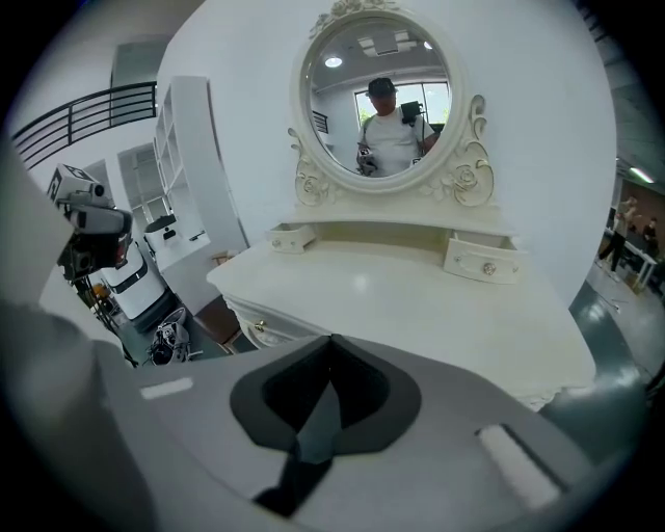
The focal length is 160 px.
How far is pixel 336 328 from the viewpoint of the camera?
9.28 inches

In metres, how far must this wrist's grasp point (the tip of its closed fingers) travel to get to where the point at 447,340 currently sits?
0.19

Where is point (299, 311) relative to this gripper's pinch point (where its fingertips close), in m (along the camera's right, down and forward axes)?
(-0.057, 0.037, 0.172)

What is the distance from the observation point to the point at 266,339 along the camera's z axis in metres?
0.44

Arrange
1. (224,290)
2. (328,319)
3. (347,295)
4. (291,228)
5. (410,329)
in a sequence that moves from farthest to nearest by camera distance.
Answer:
(291,228) > (224,290) > (347,295) > (328,319) > (410,329)

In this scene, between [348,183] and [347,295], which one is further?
[348,183]

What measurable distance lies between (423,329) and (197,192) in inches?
47.42

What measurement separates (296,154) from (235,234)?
766mm

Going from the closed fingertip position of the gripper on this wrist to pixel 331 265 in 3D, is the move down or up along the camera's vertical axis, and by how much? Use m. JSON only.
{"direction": "up", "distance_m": 0.046}

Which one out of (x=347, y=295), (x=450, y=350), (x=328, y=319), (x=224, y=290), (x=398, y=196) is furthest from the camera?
(x=398, y=196)

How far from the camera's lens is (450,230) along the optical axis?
0.33 metres

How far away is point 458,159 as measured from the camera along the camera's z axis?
1.008 ft

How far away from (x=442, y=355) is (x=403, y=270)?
0.20m

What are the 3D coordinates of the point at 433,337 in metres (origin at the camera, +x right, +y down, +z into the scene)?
(0.143, 0.108, 0.192)

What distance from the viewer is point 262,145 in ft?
1.96

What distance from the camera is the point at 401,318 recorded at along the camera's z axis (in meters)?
0.23

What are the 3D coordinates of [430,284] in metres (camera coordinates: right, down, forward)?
(0.194, 0.043, 0.286)

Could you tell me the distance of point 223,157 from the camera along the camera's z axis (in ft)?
2.53

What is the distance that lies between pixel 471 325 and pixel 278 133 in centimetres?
84.3

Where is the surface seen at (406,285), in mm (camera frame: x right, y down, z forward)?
(145, 45, 296)

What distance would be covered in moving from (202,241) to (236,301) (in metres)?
0.93

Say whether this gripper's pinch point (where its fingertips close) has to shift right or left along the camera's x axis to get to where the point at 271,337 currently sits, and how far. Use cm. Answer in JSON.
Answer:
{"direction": "left", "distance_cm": 17.5}

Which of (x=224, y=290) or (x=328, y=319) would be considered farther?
(x=224, y=290)

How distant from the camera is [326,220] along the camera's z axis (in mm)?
472

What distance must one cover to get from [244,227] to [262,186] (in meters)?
0.42

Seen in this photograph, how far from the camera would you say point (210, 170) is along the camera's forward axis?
0.75 m

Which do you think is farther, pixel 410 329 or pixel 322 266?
pixel 322 266
